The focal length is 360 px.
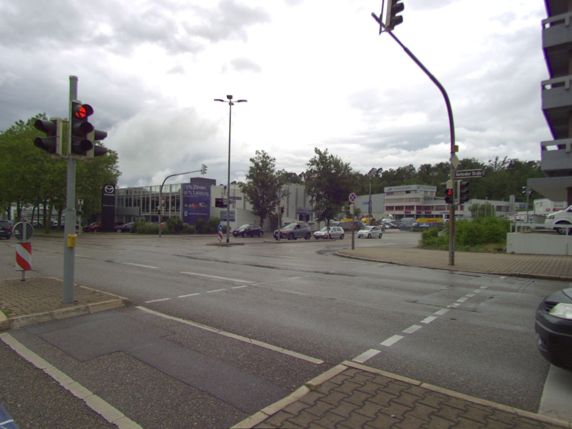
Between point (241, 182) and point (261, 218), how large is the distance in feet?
19.0

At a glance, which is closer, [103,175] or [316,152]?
[103,175]

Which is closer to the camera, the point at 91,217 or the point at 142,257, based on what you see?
the point at 142,257

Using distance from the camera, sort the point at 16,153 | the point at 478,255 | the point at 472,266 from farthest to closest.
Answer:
1. the point at 16,153
2. the point at 478,255
3. the point at 472,266

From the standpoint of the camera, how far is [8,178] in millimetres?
35545

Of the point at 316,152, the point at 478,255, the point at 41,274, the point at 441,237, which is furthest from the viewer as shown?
the point at 316,152

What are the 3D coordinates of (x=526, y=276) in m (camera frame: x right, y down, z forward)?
(7.01, 1.78, 10.98)

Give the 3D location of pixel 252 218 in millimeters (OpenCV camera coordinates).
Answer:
(-4798, 600, 50250)

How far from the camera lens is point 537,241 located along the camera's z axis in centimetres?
1682

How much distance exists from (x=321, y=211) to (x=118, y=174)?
3141cm

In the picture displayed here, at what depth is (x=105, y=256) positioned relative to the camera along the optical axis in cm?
1452

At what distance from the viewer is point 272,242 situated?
2934cm

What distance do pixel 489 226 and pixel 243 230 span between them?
2519cm

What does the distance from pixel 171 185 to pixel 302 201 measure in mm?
23460

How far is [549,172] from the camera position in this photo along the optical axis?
2666 cm

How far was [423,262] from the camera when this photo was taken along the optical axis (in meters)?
14.1

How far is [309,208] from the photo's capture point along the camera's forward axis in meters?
64.5

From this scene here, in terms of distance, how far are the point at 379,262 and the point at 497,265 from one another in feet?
12.9

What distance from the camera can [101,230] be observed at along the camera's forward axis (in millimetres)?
42807

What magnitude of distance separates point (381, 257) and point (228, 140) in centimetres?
1451

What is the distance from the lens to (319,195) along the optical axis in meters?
60.1

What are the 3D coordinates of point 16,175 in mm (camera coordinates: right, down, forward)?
(-27823, -3953, 34973)

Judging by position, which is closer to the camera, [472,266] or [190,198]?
[472,266]
